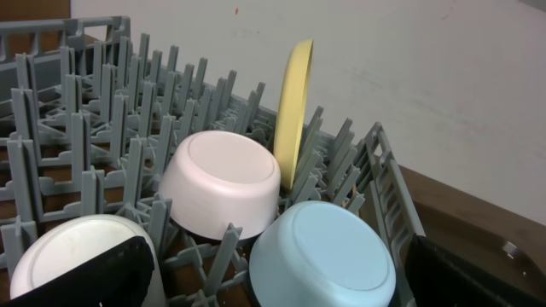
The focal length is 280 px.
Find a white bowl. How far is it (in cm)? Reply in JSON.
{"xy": [220, 182], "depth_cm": 22.4}
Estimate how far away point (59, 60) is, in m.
0.374
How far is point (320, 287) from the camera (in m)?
0.177
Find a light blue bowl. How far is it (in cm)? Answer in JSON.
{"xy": [321, 260], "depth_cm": 19.2}
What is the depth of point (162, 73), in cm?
48.7
